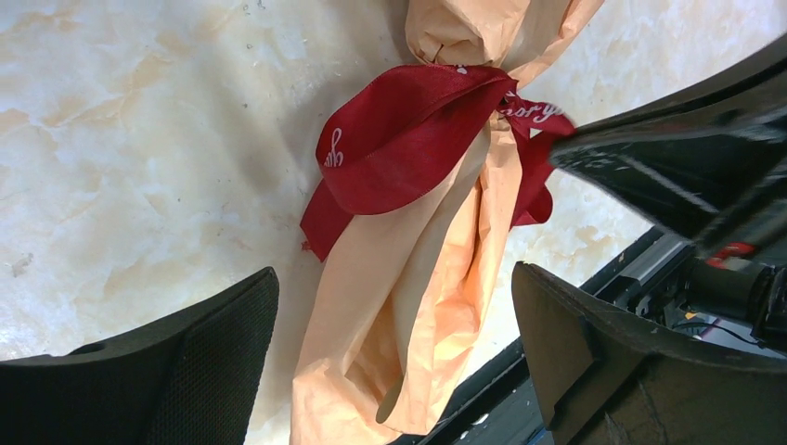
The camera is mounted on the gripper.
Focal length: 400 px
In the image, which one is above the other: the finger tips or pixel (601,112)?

pixel (601,112)

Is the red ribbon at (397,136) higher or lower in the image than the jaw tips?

higher

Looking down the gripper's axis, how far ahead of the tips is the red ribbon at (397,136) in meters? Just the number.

0.04

